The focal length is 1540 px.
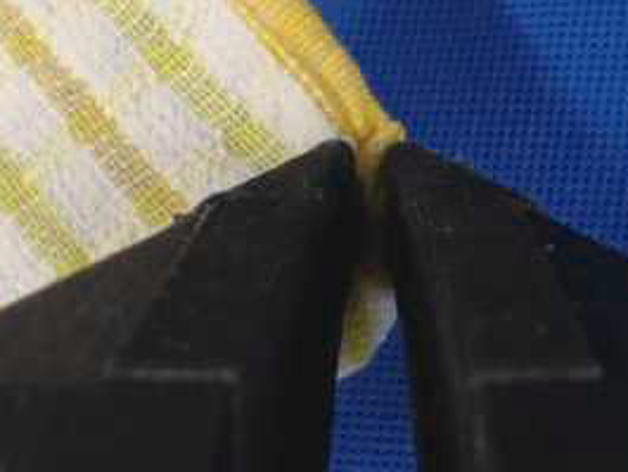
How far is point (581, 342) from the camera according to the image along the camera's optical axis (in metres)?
0.096

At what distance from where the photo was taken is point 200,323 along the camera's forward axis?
101 mm

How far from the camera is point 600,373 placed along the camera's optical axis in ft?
0.298

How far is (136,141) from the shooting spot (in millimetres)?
178

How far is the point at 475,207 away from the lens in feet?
0.419

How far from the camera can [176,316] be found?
4.02 inches

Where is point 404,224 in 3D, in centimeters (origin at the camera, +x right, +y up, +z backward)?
(0.8, 0.1, -13.4)

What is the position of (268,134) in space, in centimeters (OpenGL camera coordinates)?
(-0.5, 1.1, -17.2)

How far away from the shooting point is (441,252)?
0.117m

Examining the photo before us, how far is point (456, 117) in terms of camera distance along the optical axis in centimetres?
20.3

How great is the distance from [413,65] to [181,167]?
1.73 inches

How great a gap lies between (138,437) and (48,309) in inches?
0.84

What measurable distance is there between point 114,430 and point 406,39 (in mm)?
130

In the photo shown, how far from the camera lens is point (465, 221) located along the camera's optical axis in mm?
123

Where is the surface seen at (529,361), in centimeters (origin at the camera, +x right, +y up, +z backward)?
(1.3, -0.8, -9.4)
